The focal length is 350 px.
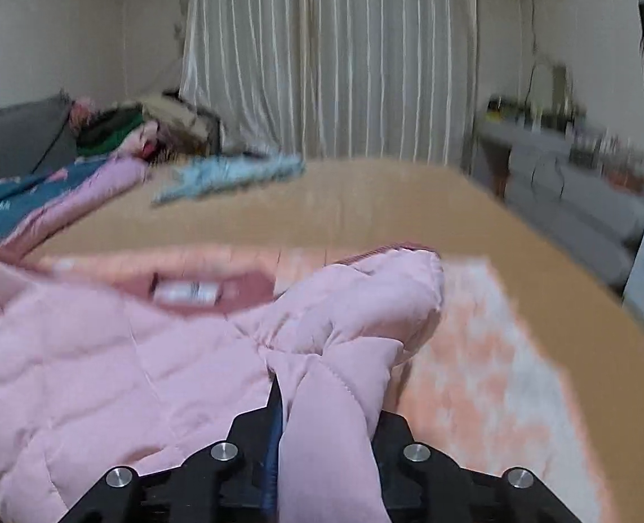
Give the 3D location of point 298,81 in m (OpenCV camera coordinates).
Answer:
(-0.169, -1.362, 2.350)

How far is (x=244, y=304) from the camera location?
39.7 cm

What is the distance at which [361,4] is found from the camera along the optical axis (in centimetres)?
206.0

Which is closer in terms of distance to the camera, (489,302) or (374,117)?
(489,302)

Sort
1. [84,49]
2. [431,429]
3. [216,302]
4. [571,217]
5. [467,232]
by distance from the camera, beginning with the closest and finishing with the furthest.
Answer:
1. [431,429]
2. [216,302]
3. [467,232]
4. [571,217]
5. [84,49]

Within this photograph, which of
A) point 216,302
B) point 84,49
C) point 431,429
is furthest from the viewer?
point 84,49

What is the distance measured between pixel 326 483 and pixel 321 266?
470 millimetres

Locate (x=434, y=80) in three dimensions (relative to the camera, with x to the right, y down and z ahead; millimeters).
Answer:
(840, -1397, 2284)

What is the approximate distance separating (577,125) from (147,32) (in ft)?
10.79

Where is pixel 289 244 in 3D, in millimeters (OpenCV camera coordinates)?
(-62, -34, 656)

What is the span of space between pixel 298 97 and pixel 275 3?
32.37 inches

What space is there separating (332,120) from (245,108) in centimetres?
66.9

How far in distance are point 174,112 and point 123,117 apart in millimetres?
382

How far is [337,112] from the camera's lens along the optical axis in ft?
8.07

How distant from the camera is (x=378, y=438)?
0.268 feet

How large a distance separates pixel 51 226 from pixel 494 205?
1352 millimetres

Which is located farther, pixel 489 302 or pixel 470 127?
pixel 470 127

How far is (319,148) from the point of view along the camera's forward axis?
259.0 cm

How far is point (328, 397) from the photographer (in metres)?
0.09

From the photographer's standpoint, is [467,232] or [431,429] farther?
[467,232]

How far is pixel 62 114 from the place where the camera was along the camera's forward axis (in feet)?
5.16

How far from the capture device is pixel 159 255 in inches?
24.71

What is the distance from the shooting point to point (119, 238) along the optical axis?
2.490ft
